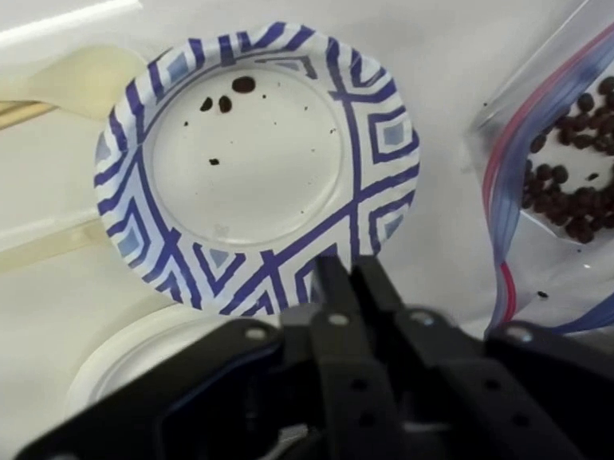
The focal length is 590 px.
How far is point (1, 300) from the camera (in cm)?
33.5
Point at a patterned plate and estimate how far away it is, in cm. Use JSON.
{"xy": [255, 154], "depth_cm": 29.9}
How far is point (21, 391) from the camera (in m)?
0.374
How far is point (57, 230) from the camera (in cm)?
31.3
